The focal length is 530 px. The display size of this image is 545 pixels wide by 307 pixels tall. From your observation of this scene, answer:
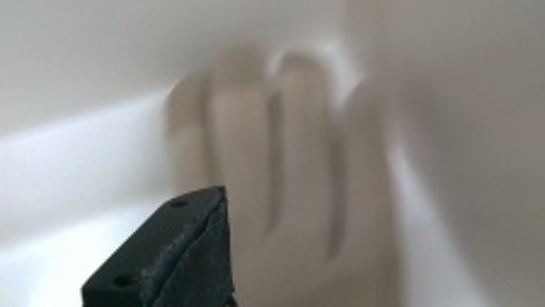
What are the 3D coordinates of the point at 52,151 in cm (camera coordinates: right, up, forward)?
(-9.2, 0.0, 24.3)

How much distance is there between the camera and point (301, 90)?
252 millimetres

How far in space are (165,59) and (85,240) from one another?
0.281 feet

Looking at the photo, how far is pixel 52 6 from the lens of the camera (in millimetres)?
217

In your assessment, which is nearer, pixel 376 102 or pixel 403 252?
pixel 403 252

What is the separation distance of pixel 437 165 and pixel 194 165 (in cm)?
10.6

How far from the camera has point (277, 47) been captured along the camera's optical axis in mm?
261

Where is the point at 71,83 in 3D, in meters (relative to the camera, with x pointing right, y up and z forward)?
(-0.083, 0.029, 0.241)

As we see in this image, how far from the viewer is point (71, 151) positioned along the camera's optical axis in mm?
243

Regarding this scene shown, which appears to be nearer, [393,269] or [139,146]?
[393,269]

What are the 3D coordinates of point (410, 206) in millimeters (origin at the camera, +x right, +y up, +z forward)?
(61, -24, 226)

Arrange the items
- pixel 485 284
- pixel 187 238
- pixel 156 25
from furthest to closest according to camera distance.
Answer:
pixel 156 25 → pixel 485 284 → pixel 187 238

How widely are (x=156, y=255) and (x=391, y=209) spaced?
164mm

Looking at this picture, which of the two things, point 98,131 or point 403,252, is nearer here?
point 403,252

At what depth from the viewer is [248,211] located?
8.90 inches

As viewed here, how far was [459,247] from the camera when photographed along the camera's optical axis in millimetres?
216

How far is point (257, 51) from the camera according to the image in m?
0.26

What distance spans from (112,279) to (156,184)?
16.6cm

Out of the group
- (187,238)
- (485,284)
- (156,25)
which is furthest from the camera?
(156,25)

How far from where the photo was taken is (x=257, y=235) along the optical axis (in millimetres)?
221

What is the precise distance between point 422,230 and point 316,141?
0.06 metres

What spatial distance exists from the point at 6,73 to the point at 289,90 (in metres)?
0.12

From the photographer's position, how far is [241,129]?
0.24 m
